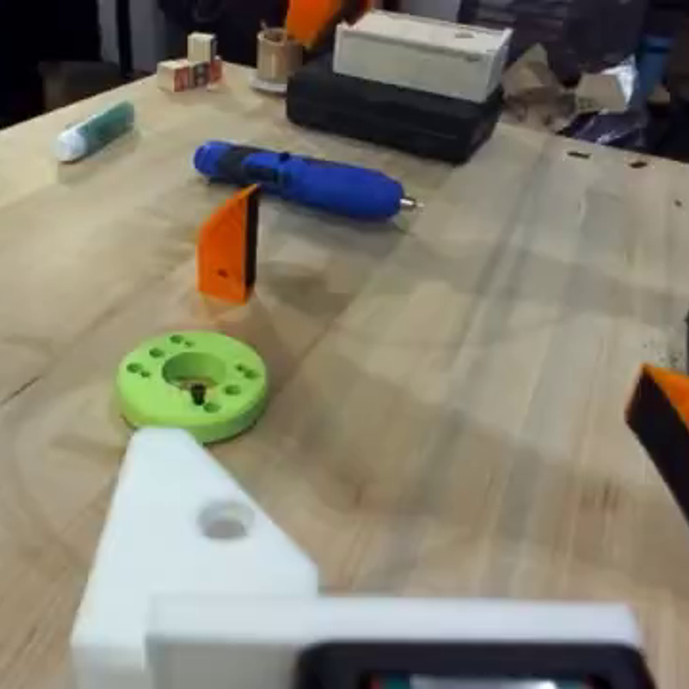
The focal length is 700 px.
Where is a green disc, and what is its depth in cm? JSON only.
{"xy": [192, 374], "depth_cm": 43.3}
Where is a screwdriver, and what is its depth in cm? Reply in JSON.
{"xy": [349, 190], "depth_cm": 62.5}
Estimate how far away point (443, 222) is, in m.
0.664
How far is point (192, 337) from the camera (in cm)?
44.1
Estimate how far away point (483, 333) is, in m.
0.515
